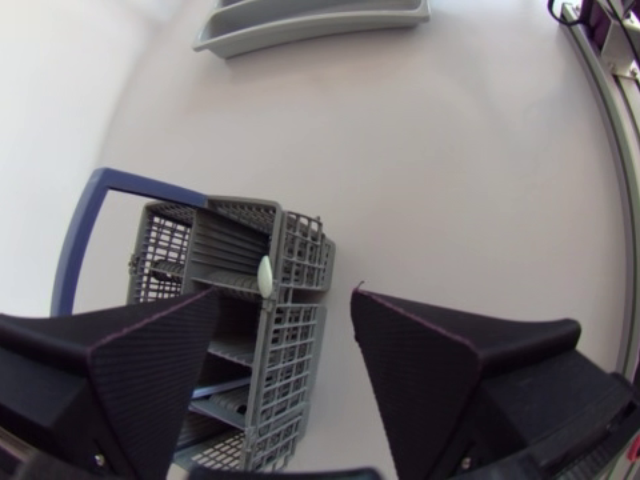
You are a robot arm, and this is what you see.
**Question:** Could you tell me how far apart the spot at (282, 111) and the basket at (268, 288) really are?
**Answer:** 26.0 centimetres

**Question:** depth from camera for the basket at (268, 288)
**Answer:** 17.6 centimetres

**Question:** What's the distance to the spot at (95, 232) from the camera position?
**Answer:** 47.9 centimetres

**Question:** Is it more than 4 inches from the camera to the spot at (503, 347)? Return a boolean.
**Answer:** false

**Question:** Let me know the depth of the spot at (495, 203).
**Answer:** 24.4 centimetres

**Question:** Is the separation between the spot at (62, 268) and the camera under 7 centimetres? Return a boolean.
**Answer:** false

